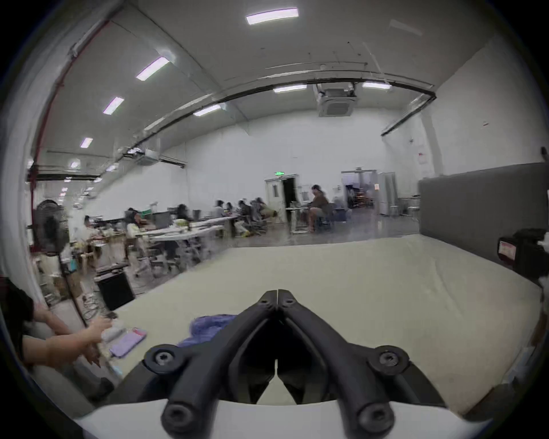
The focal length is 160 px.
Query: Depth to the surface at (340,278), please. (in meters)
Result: 0.74
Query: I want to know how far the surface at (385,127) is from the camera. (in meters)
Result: 5.95
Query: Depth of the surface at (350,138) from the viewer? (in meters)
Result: 6.43
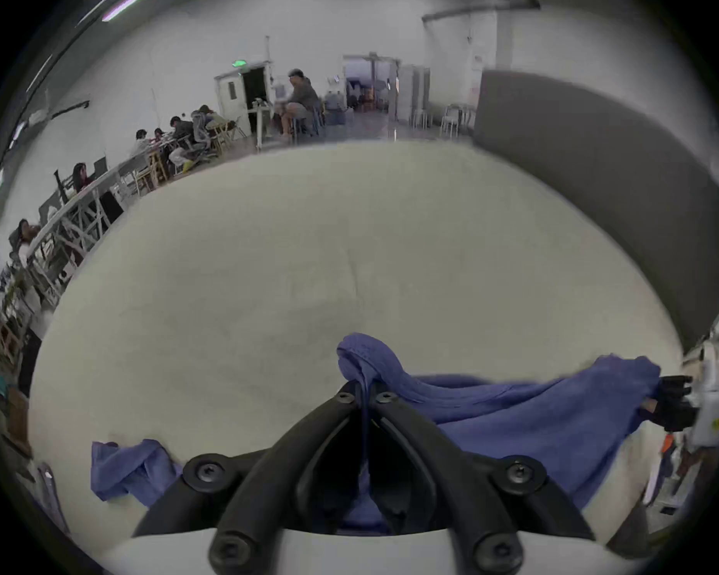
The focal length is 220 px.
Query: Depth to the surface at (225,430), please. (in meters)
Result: 0.16
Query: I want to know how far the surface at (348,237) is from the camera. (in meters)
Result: 0.35
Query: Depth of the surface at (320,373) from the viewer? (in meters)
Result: 0.21
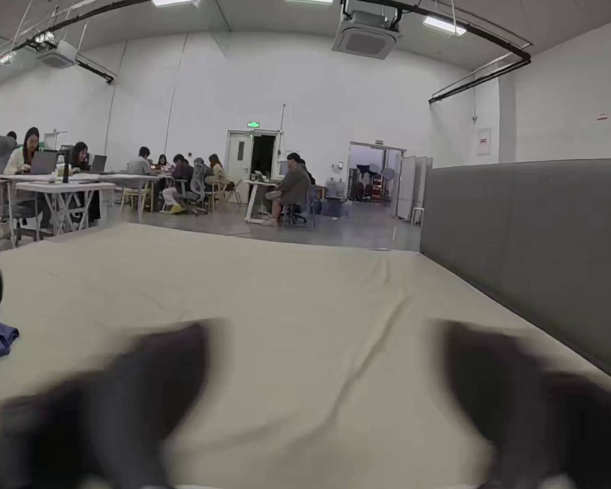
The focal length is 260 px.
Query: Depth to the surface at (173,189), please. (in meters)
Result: 4.46
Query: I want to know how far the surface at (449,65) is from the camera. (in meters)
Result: 6.24
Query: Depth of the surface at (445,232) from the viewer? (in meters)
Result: 1.17
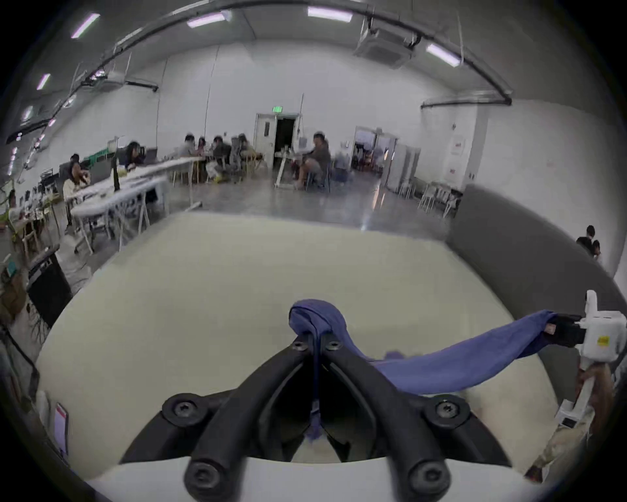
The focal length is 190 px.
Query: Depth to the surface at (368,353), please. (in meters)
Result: 0.42
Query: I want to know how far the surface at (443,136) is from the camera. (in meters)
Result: 5.53
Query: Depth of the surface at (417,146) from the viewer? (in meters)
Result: 5.86
